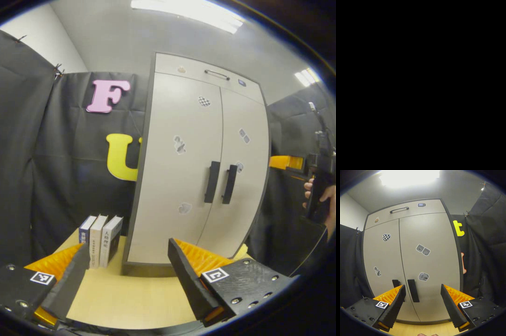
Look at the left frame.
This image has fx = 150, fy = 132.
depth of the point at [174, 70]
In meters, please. Somewhere near 0.480 m.
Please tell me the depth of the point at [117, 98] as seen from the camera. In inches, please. That's 38.1 in.
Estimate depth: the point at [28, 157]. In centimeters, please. About 66.3 cm from the camera.
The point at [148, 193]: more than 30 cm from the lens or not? yes
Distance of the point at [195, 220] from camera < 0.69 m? yes
